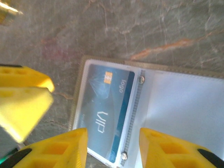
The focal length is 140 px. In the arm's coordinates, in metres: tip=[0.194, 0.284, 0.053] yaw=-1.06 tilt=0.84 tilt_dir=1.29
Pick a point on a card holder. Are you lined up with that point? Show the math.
Card holder: pixel (182, 105)
Spot straight below the gripper: (137, 126)
Offset right in the picture ≈ 0.036 m
Offset up in the picture ≈ 0.019 m
Picture right, in the arm's axes = (cos(yaw), sin(yaw)) = (cos(-1.06), sin(-1.06)) = (0.489, -0.872)
Picture up, in the arm's axes = (-sin(yaw), cos(yaw)) = (0.872, 0.489)
Move = offset right * picture right + offset up * picture up = 0.036 * (0.489, -0.872) + 0.019 * (0.872, 0.489) = (0.034, -0.022) m
New position = tip + move = (0.194, 0.284) + (0.034, -0.022) = (0.228, 0.262) m
Distance to move = sqrt(0.034^2 + (-0.022)^2) = 0.040 m
Lined up (within 0.02 m)? 0.040 >= 0.02, so no
